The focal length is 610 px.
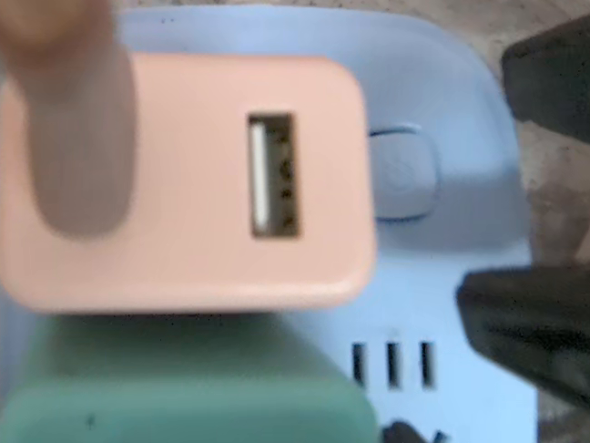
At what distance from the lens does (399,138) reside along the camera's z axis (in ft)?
0.391

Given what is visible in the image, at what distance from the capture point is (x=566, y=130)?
127mm

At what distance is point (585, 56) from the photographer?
112mm

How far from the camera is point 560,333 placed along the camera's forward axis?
0.093m

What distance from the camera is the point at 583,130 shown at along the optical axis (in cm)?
12.6

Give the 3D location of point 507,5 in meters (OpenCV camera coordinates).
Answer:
(0.051, -0.051, 0.160)

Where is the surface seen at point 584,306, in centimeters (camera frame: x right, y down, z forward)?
(3.4, 0.8, 8.6)

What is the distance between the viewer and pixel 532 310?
0.301ft

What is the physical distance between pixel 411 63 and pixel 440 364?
5.1 cm

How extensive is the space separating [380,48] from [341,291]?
0.064m

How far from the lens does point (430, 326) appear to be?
0.122m

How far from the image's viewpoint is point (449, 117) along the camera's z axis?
12.2 centimetres

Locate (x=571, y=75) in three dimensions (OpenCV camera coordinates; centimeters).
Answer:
(4.7, -2.5, 11.6)

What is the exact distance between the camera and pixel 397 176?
11.9cm
